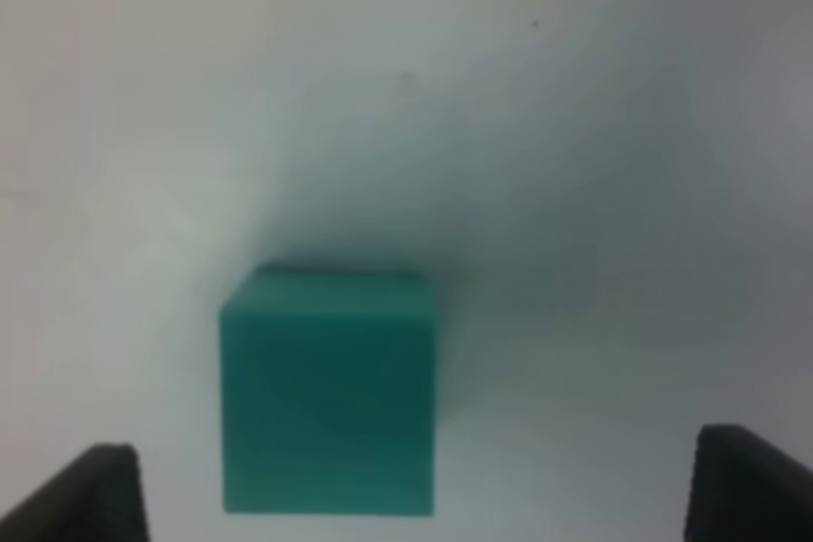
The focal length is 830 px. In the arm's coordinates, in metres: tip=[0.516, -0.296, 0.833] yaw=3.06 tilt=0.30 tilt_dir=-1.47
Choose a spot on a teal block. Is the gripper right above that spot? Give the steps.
Teal block: at (330, 391)
Where the gripper would land: (397, 409)
Error right in the image: about -0.012 m
Error up in the image: about 0.003 m
Image right, in the arm's axes = (cos(yaw), sin(yaw)) = (cos(3.06), sin(3.06)) = (-0.997, 0.082)
Image up, in the arm's axes = (-sin(yaw), cos(yaw)) = (-0.082, -0.997)
Move = error right * image right + error up * image up = -0.012 * (-0.997, 0.082) + 0.003 * (-0.082, -0.997) = (0.012, -0.004) m
Target = tip + move = (0.516, -0.296) + (0.012, -0.004) = (0.528, -0.300) m
Distance to move = sqrt(0.012^2 + (-0.004)^2) = 0.013 m
Lined up (within 0.02 m)? 0.013 < 0.02, so yes
